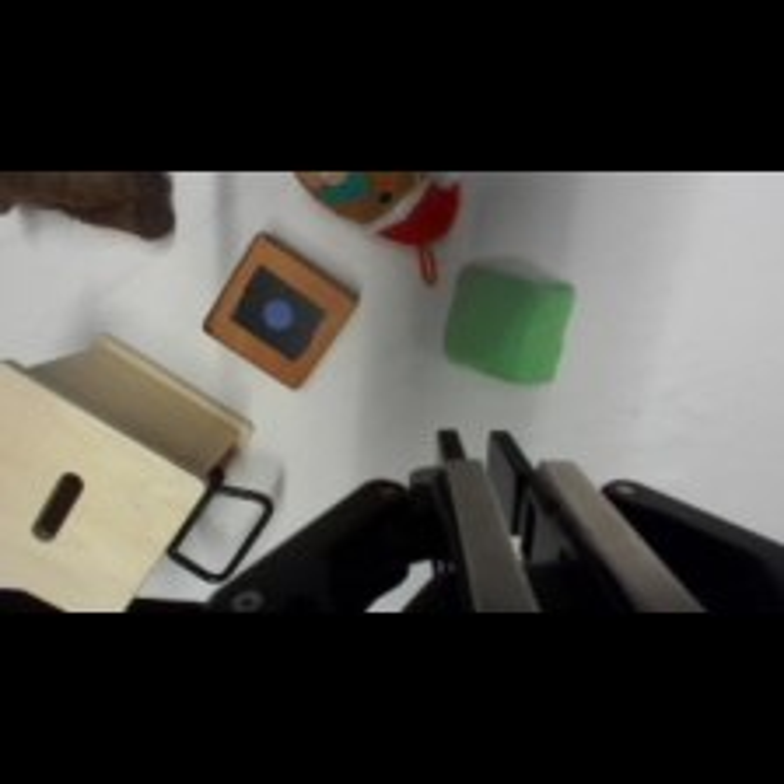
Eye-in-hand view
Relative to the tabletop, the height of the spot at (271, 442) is 0 cm.
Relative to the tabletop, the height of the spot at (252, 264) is 4 cm.
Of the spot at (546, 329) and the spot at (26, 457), the spot at (26, 457) is higher.
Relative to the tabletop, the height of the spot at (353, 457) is 0 cm.
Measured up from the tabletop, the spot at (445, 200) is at 6 cm.
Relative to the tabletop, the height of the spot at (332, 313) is 4 cm.
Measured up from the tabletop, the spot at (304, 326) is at 4 cm.
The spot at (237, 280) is 4 cm above the tabletop.
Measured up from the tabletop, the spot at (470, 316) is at 3 cm.
